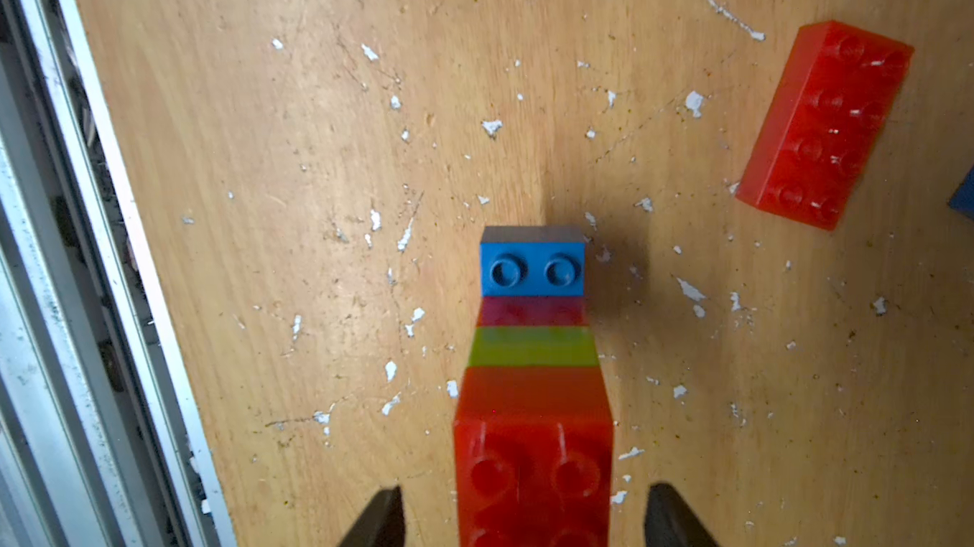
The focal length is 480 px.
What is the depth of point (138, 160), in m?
0.20
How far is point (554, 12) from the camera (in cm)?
17.9
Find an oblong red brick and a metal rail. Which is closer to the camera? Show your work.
Oblong red brick: pixel (534, 484), depth: about 9.2 cm
Metal rail: pixel (36, 186), depth: about 20.9 cm
Comparison: 9.2 < 20.9
Closer to the camera: oblong red brick
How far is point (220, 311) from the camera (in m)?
0.22
